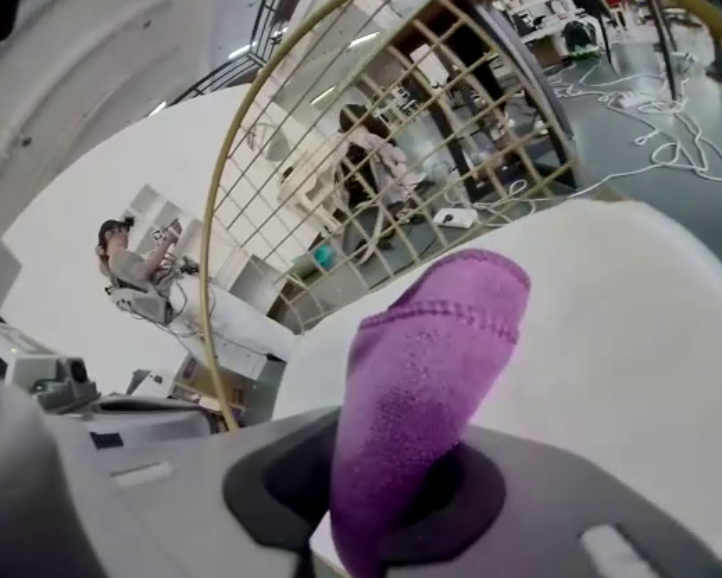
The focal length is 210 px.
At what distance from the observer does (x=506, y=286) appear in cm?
5.9

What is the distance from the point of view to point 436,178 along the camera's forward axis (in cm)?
129.3

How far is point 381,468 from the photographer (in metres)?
0.058

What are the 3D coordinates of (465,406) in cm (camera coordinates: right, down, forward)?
(3.5, 3.9, 5.9)

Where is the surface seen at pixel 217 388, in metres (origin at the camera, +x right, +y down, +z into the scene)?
(-0.197, 0.131, 0.236)

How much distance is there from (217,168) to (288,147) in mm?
2528

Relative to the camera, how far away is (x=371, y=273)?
1.228 meters

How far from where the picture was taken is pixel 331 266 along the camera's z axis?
6.007 ft

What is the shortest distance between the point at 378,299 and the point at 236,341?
1324 millimetres

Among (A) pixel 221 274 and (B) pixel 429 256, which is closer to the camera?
(B) pixel 429 256

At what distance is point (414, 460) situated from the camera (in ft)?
0.186

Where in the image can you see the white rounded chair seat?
[628,359]

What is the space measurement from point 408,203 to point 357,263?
0.504 meters

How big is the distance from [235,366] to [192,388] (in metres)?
0.401

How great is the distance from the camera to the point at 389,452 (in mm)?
57

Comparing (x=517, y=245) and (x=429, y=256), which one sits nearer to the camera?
(x=517, y=245)

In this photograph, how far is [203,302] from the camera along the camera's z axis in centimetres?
27.0

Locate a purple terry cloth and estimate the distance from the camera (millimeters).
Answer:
(431, 359), 59 millimeters

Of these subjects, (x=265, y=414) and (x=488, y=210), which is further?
(x=265, y=414)
